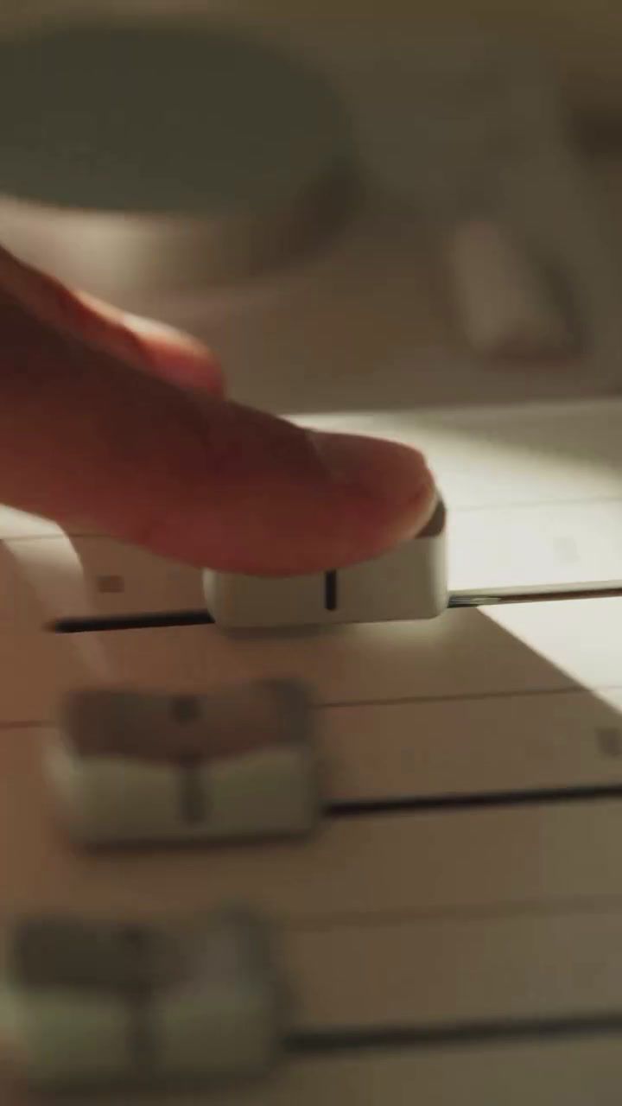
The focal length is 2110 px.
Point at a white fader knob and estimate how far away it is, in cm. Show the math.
Position in the image: (187, 765)
Edge pixels: (47, 771), (315, 760)
Size in pixels = √((315 - 47)² + (771 - 760)²) = 268 px
True size ≈ 2.3 cm
Depth = focal length × true size / size in pixels = 2110 × 2.3 / 268 = 18.1 cm
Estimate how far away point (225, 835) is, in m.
0.180
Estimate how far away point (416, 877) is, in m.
0.178
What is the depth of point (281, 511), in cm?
19.1
